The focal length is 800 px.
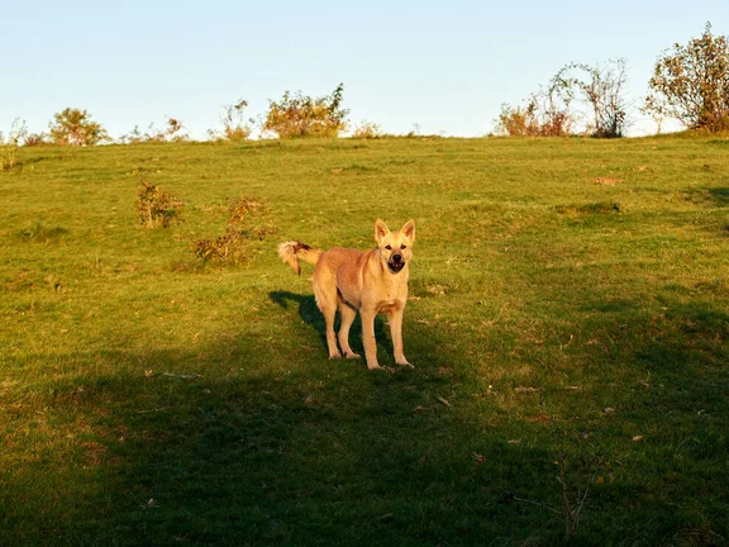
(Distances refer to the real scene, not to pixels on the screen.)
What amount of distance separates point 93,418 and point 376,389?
3685mm

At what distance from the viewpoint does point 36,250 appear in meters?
22.3

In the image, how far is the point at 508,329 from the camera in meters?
13.5

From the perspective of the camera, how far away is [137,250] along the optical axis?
2217 cm

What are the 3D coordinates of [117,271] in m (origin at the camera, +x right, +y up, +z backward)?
(-6.16, 0.05, -19.97)

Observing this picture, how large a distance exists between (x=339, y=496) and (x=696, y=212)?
19.0m

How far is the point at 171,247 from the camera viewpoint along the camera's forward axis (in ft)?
73.2

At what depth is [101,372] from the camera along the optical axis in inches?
459

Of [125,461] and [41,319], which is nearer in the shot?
[125,461]

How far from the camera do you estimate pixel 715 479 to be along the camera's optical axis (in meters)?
7.80

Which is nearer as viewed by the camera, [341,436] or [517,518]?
[517,518]

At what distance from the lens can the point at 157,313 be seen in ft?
52.2

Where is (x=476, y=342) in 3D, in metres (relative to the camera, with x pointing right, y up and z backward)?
(1.80, -1.11, -12.92)

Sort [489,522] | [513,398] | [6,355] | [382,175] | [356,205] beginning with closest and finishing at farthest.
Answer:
[489,522] < [513,398] < [6,355] < [356,205] < [382,175]

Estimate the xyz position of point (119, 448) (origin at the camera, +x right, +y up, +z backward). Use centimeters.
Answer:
(-276, -197, -903)

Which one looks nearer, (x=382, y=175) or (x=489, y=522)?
(x=489, y=522)

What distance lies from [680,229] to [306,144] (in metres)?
21.5

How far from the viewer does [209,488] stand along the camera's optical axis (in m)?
7.95

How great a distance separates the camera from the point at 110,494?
7.80 metres

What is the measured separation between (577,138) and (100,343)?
32.7m

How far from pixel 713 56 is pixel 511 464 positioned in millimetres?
42554

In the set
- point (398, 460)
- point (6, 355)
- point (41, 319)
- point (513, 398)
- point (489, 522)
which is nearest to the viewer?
point (489, 522)

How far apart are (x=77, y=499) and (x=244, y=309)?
826 cm
